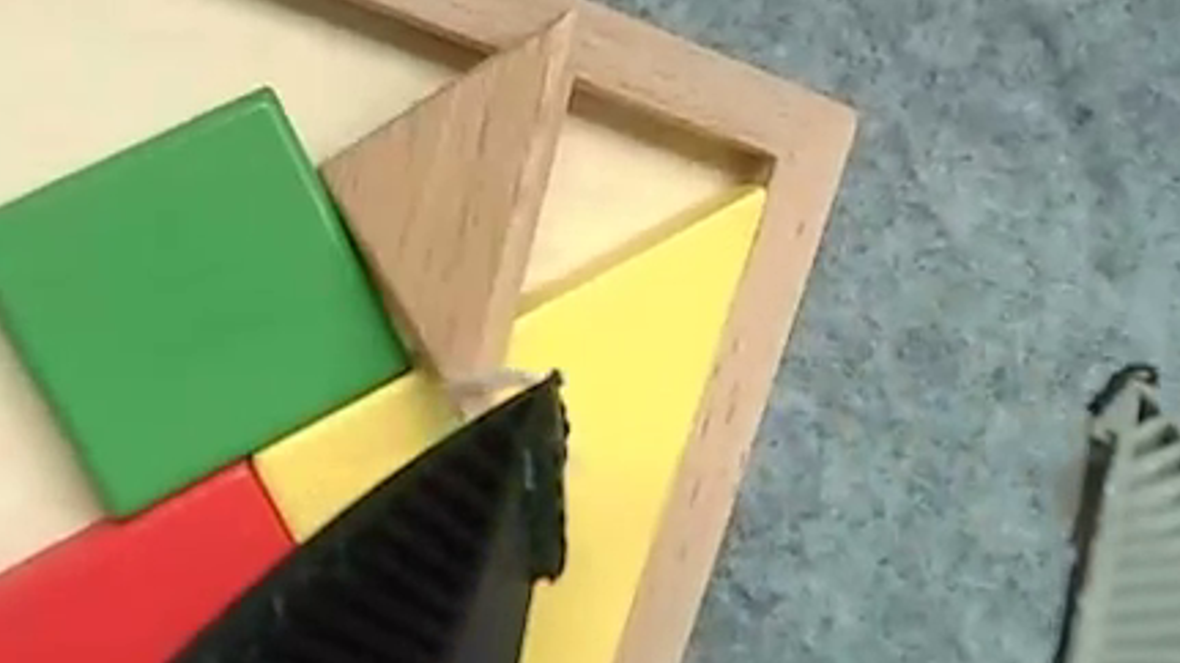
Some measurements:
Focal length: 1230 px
Q1. how far away is the plain wooden triangle at (458, 195) from the green square at (184, 297)
I need it in mm.
A1. 31 millimeters

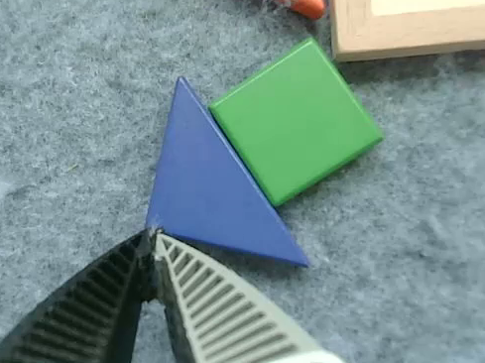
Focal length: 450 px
Q2. how far away is the green square at (297, 121) from the dark blue triangle at (203, 190)
I need it in mm.
A2. 32 millimeters

